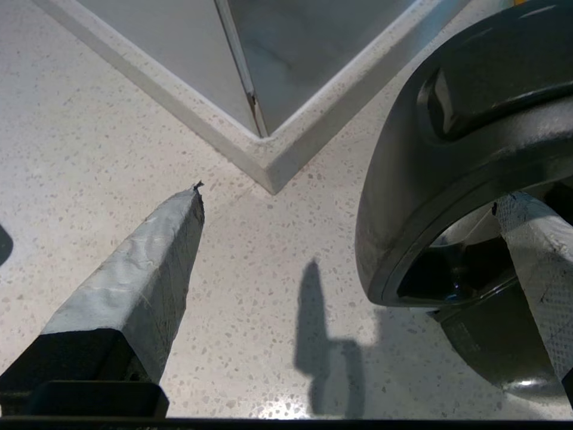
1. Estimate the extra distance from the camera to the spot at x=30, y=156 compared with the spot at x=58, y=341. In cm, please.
28.2 centimeters.
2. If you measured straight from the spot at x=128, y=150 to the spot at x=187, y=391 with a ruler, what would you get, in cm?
20.7 centimeters.
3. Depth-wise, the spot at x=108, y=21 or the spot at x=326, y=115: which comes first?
The spot at x=326, y=115.
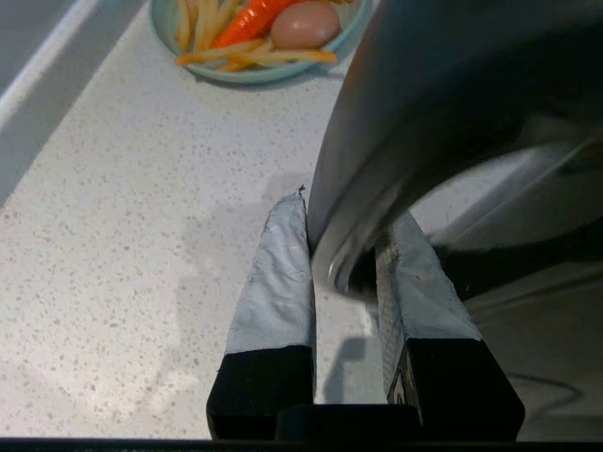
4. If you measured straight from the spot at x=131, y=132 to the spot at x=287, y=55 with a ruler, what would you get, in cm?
15.2 centimeters.
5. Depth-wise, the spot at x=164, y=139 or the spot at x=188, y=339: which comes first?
The spot at x=188, y=339.
